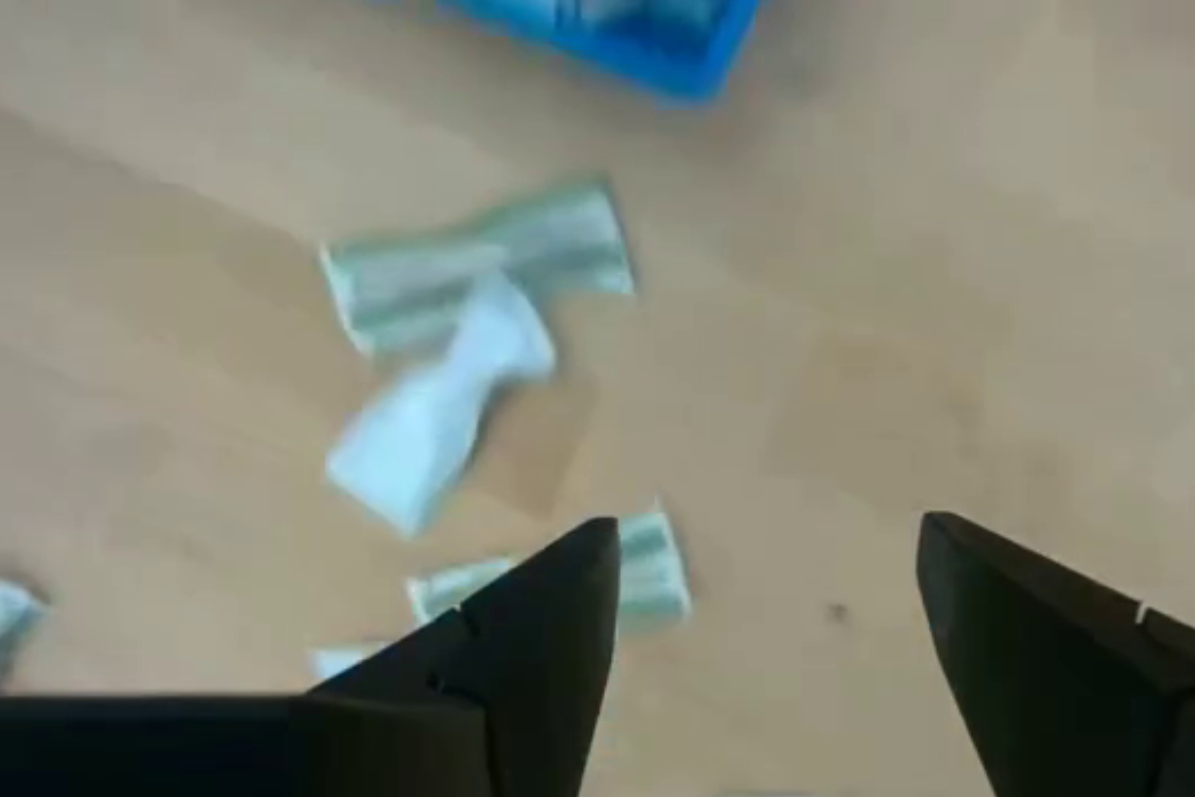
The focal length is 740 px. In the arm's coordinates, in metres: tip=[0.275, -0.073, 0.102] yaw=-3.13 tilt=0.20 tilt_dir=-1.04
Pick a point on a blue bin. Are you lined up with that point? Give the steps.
Blue bin: at (678, 69)
Spot straight below the gripper: (769, 412)
Offset right in the image: about -0.019 m
Offset up in the image: about 0.080 m
Image right, in the arm's axes = (cos(yaw), sin(yaw)) = (cos(-3.13), sin(-3.13)) = (-1.000, -0.012)
Image up, in the arm's axes = (-sin(yaw), cos(yaw)) = (0.012, -1.000)
Move = offset right * image right + offset up * image up = -0.019 * (-1.000, -0.012) + 0.080 * (0.012, -1.000) = (0.020, -0.080) m
New position = tip + move = (0.275, -0.073) + (0.020, -0.080) = (0.295, -0.153) m
Distance to move = sqrt(0.020^2 + (-0.080)^2) = 0.082 m
Lined up (within 0.02 m)? 0.082 >= 0.02, so no
